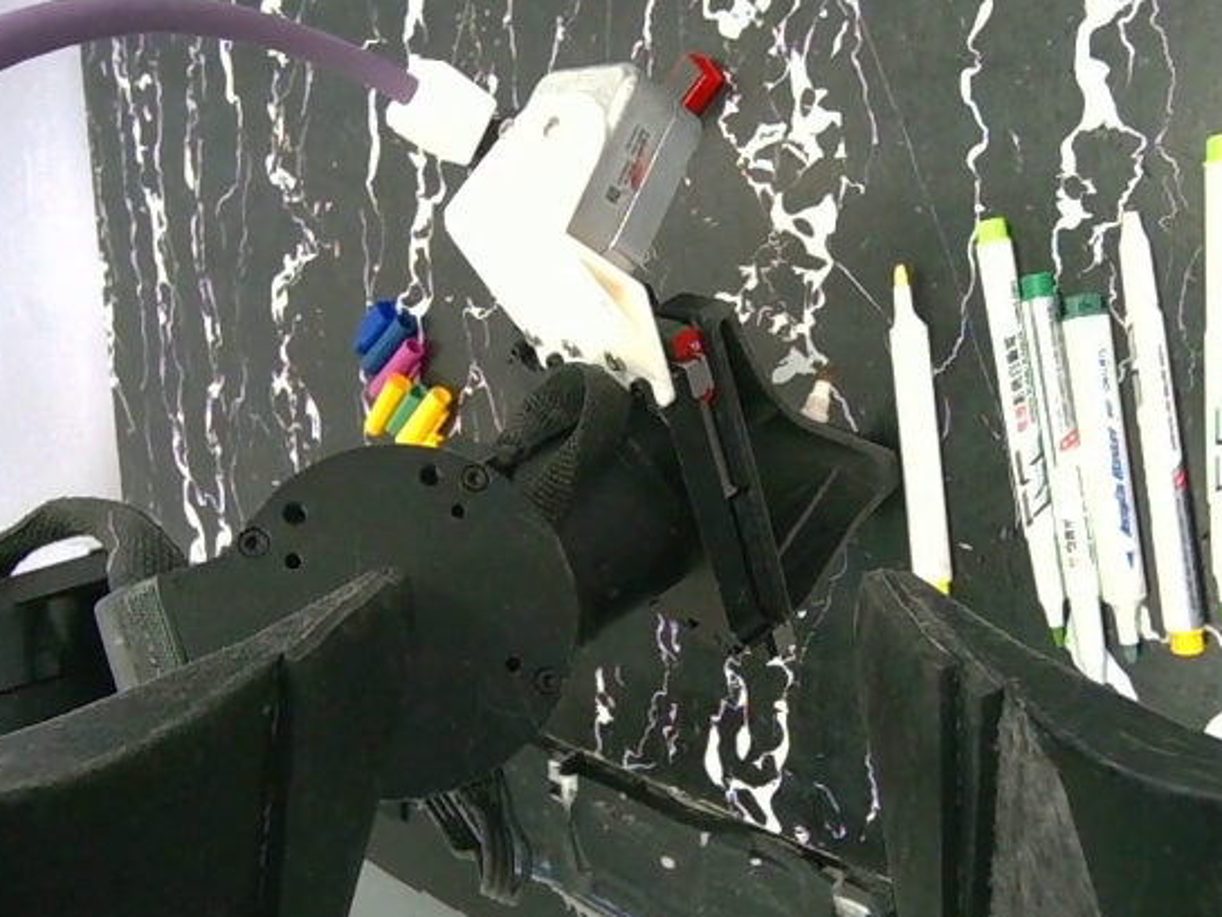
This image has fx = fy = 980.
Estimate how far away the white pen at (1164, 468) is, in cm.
28.2
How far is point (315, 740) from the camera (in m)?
0.110
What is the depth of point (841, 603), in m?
0.362
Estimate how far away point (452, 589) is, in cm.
15.5
